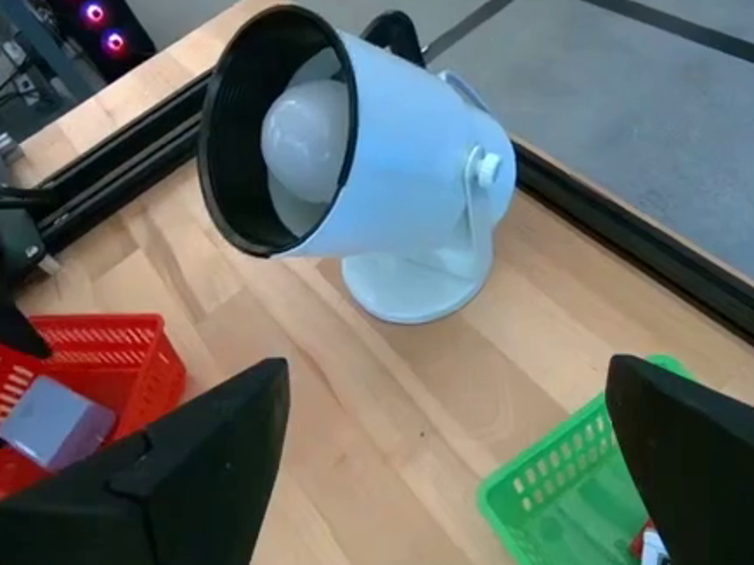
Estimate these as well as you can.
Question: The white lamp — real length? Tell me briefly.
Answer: 16.4 centimeters, roughly.

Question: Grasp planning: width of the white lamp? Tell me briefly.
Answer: Something like 9.8 centimeters.

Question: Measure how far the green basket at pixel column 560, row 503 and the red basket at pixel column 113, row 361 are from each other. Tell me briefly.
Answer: I'd say 30.8 centimeters.

